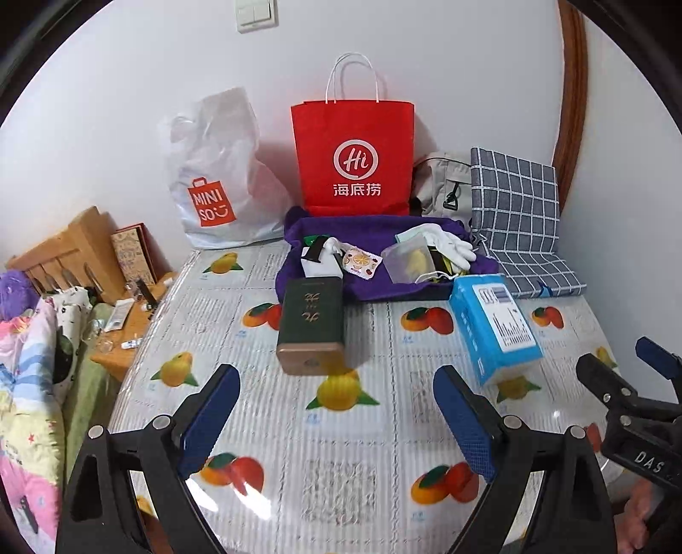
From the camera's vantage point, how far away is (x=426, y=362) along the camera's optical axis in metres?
0.334

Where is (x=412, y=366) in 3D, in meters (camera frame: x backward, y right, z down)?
(-0.332, 0.101, 0.094)

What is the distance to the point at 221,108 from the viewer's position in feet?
0.999

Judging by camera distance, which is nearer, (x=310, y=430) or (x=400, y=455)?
(x=400, y=455)

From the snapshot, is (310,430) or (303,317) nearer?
(310,430)

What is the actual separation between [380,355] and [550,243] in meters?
0.506

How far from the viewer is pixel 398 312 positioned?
394mm

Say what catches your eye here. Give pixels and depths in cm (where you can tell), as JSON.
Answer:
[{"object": "dark green tin", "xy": [311, 320], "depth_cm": 31.4}, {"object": "fruit-print tablecloth", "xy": [341, 469], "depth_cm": 24.4}, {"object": "white glove", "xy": [448, 245], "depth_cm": 39.6}, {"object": "blue box", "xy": [495, 324], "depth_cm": 29.8}, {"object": "purple cloth", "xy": [375, 239], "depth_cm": 52.1}, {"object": "clear pouch", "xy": [409, 262]}]

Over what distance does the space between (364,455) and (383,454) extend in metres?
0.022

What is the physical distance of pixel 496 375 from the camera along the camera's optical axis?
0.272m

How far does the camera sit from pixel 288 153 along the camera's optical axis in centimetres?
54.5

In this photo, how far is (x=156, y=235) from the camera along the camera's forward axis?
68.7 centimetres

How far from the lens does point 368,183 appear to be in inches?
19.26

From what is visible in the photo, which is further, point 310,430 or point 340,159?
point 340,159

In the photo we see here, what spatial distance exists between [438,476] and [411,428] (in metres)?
0.070

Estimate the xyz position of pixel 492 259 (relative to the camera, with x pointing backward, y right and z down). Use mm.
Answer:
(-414, 282, -67)

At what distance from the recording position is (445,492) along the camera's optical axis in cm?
21.1

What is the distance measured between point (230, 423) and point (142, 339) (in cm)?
24.5
